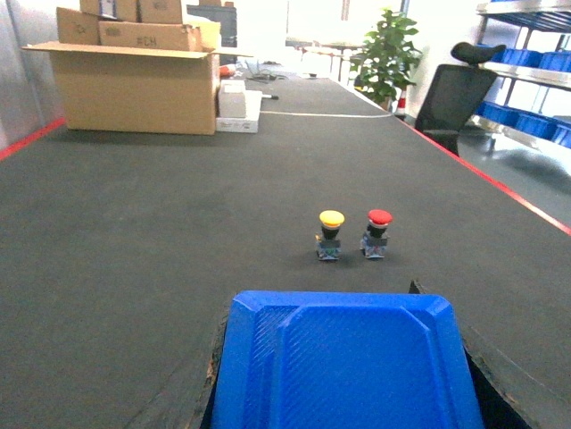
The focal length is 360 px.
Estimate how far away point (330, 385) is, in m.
0.07
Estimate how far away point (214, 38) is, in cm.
128.0
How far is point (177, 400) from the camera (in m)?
0.06
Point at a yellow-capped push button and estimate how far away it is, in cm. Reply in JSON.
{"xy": [330, 233], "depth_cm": 57.6}
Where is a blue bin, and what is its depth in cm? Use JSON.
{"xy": [343, 361], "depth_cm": 6.9}
